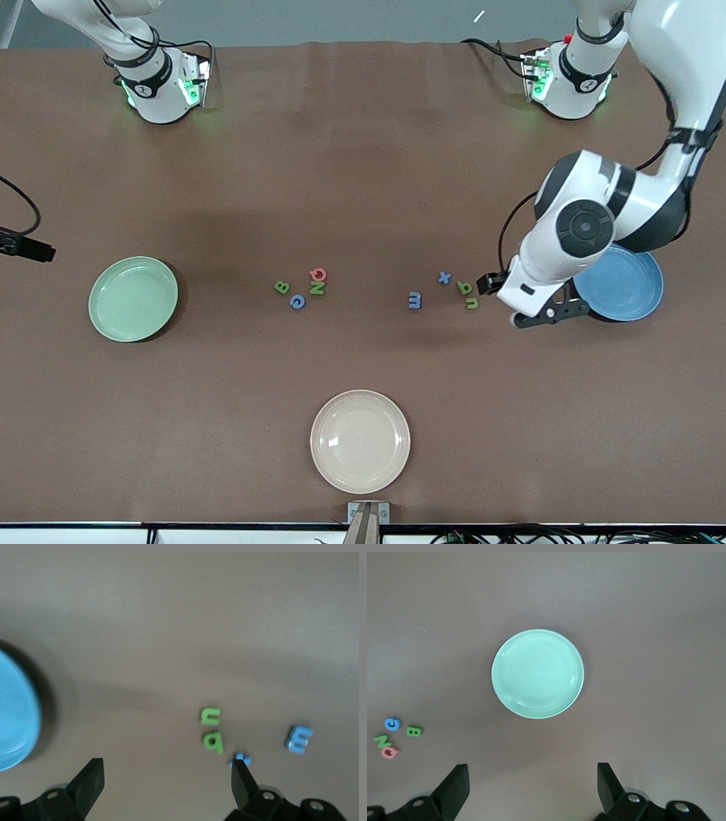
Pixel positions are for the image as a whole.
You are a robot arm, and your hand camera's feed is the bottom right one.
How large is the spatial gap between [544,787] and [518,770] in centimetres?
8.8

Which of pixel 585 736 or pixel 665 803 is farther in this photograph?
pixel 665 803

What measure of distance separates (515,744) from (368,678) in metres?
0.360

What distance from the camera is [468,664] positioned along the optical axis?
1.567 ft

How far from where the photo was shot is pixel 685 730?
1.810 feet

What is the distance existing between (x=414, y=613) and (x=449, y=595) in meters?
0.082

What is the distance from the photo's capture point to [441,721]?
1.691 ft

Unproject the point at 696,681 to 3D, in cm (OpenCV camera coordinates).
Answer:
(35.7, -1.2, 51.3)

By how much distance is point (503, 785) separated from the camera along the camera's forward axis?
1.894ft

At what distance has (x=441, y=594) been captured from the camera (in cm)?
43.4

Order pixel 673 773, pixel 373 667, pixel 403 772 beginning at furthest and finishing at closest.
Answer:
pixel 673 773
pixel 403 772
pixel 373 667

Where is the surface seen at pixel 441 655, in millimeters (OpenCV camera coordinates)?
(-226, -66, 470)

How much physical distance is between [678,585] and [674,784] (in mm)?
513

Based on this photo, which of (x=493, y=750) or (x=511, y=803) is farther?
(x=511, y=803)

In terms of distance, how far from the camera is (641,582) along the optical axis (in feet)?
1.455

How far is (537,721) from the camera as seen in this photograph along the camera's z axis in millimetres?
527

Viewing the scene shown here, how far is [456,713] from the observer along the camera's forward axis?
0.510 m
